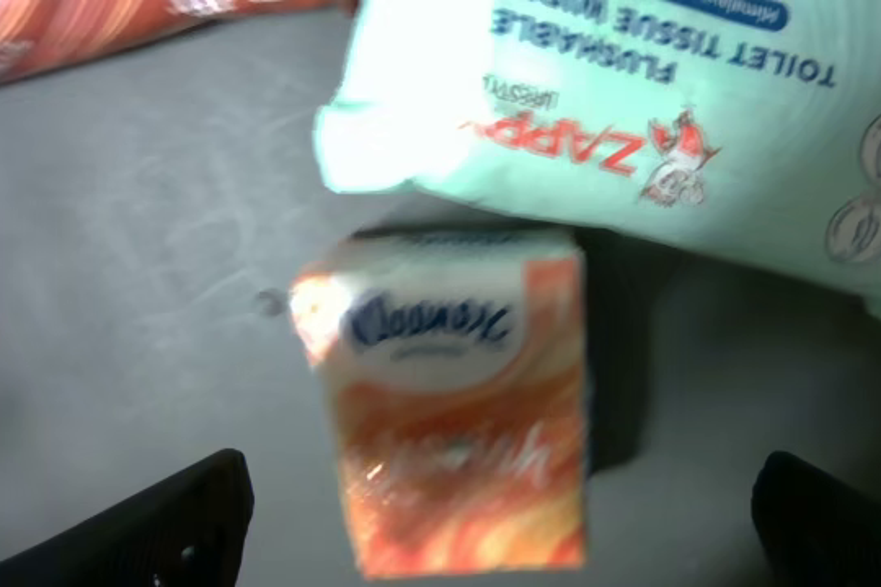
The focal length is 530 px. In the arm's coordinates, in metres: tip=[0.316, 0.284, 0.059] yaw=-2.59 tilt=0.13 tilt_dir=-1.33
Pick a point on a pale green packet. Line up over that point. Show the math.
Pale green packet: pixel (772, 132)
Spot straight below the gripper: (491, 456)
Offset right in the image ~ 0.053 m
Offset up in the image ~ 0.059 m
Image right, in the arm's axes = (cos(yaw), sin(yaw)) = (cos(-2.59), sin(-2.59)) = (-0.852, -0.524)
Image up, in the arm's axes = (-sin(yaw), cos(yaw)) = (0.524, -0.852)
Move = offset right * image right + offset up * image up = 0.053 * (-0.852, -0.524) + 0.059 * (0.524, -0.852) = (-0.014, -0.078) m
New position = tip + move = (0.316, 0.284) + (-0.014, -0.078) = (0.302, 0.206) m
Length of the move = sqrt((-0.014)**2 + (-0.078)**2) = 0.079 m
Lined up already (within 0.02 m)? 0.079 >= 0.02, so no
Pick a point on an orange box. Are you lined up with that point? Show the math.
Orange box: pixel (438, 318)
Spot straight below the gripper: (491, 456)
Offset right in the image ~ -0.009 m
Offset up in the image ~ 0.027 m
Image right, in the arm's axes = (cos(yaw), sin(yaw)) = (cos(-2.59), sin(-2.59)) = (-0.852, -0.524)
Image up, in the arm's axes = (-sin(yaw), cos(yaw)) = (0.524, -0.852)
Move = offset right * image right + offset up * image up = -0.009 * (-0.852, -0.524) + 0.027 * (0.524, -0.852) = (0.022, -0.018) m
New position = tip + move = (0.316, 0.284) + (0.022, -0.018) = (0.338, 0.266) m
Length of the move = sqrt(0.022**2 + (-0.018)**2) = 0.028 m
Lined up (within 0.02 m)? 0.028 >= 0.02, so no
